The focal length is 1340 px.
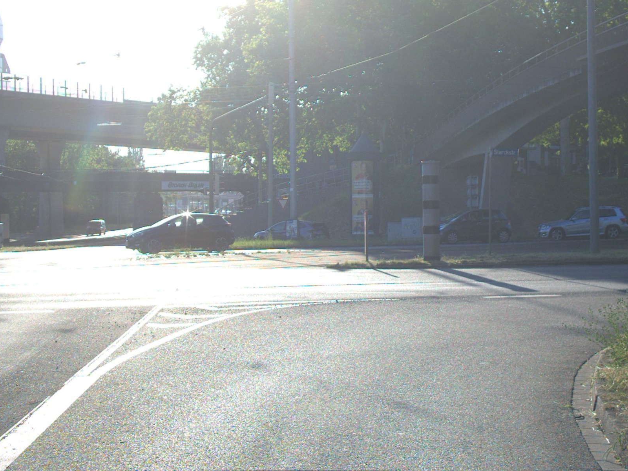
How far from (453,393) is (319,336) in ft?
15.4

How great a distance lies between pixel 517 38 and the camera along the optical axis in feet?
260

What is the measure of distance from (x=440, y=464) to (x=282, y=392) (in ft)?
10.5

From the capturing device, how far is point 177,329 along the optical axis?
16.7 metres

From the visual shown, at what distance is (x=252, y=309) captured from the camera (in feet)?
65.1

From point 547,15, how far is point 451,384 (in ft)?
219

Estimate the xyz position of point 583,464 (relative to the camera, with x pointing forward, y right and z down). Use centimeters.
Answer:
(818, 163, 138)

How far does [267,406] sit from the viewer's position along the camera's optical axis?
1034 centimetres

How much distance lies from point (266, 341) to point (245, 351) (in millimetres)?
1088

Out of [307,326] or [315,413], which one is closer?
[315,413]

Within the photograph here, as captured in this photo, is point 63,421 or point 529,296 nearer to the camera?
point 63,421

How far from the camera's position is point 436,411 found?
1022cm

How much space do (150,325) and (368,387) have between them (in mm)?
6253

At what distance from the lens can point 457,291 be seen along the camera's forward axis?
77.9ft

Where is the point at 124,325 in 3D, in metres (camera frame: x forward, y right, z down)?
(17.30, -2.45, 1.15)

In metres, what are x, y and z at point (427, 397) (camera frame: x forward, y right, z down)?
(11.01, 0.93, 1.31)

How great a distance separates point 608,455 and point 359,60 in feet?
224

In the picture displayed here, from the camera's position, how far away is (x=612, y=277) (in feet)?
92.6

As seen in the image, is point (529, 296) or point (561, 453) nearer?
point (561, 453)

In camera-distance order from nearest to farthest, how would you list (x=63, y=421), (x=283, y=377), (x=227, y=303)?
(x=63, y=421) → (x=283, y=377) → (x=227, y=303)

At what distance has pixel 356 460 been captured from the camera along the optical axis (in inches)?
326

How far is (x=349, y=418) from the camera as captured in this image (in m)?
9.74

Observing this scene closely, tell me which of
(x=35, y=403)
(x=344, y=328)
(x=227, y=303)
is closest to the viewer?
(x=35, y=403)
